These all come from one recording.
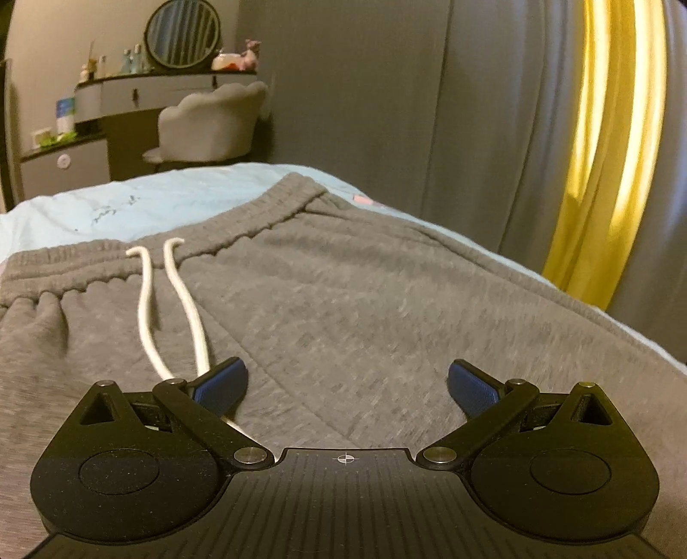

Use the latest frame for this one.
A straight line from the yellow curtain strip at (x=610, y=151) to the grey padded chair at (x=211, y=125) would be 138.7 centimetres long.
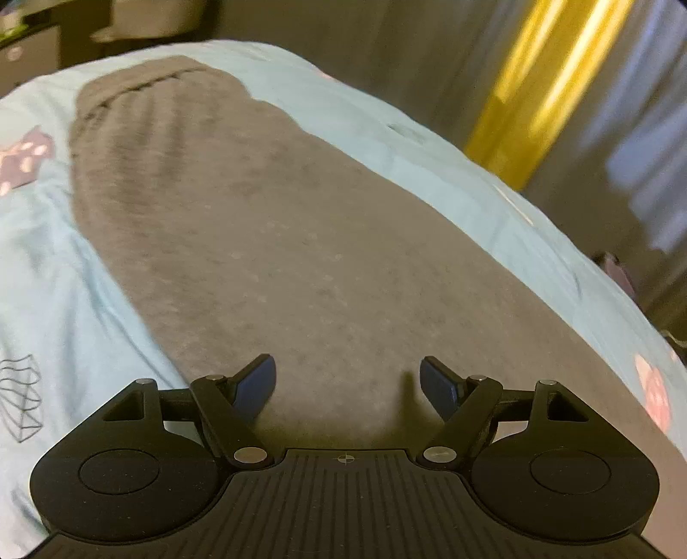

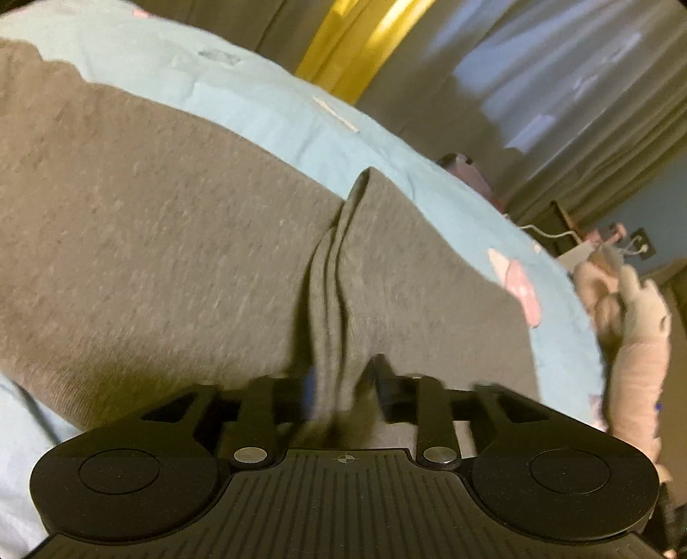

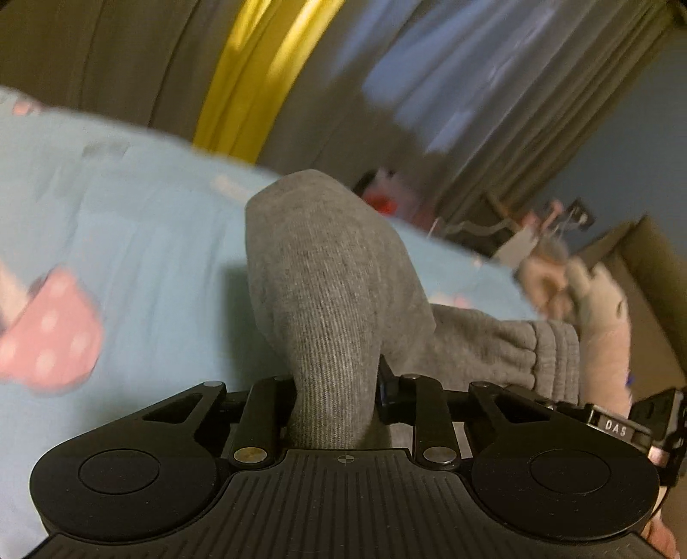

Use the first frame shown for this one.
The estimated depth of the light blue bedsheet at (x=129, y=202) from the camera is 31.9 centimetres.
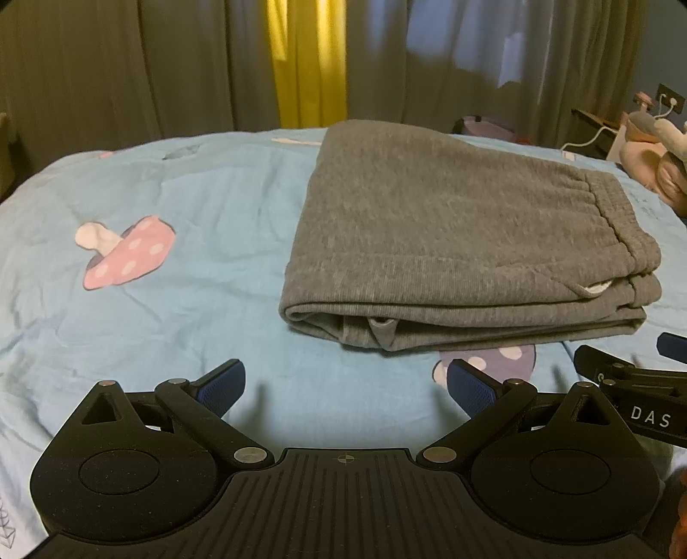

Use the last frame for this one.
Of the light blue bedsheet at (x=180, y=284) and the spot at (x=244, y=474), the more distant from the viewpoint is the light blue bedsheet at (x=180, y=284).
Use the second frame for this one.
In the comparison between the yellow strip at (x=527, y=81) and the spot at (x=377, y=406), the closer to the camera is the spot at (x=377, y=406).
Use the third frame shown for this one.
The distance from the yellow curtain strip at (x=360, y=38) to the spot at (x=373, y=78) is 15.3 centimetres.
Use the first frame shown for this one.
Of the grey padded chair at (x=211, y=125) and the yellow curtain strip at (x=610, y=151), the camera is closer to the yellow curtain strip.
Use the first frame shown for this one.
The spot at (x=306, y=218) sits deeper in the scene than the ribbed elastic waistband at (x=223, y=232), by 4.5 centimetres.
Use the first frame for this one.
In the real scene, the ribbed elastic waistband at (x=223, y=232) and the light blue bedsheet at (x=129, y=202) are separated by 18.7 centimetres, point to point.
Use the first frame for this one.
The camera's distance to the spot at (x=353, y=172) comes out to 117.1 centimetres.
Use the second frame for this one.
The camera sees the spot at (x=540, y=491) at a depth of 4.4 centimetres.
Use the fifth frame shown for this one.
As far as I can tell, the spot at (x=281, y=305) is 19.3 centimetres from the camera.
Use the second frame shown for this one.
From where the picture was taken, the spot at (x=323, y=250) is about 22.8 centimetres away.
